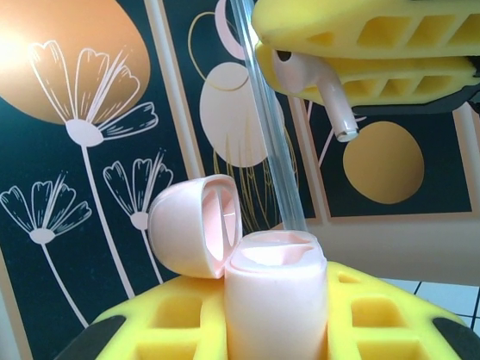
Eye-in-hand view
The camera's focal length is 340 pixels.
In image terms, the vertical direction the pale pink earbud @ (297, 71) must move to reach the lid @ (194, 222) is down.
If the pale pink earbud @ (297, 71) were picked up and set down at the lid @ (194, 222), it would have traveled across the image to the left.
